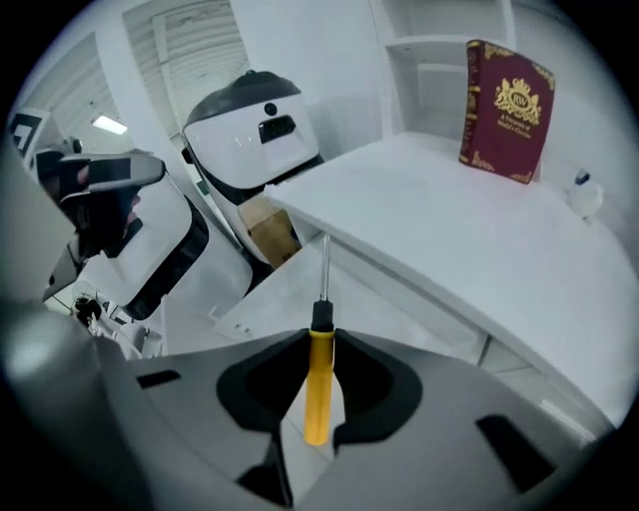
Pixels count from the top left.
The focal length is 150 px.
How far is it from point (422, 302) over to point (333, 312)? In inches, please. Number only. 6.5
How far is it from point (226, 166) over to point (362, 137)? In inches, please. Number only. 24.7
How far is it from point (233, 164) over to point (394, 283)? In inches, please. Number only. 24.7
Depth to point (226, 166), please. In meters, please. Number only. 0.458
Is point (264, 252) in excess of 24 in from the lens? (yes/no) No.
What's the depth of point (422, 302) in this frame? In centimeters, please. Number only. 20.1
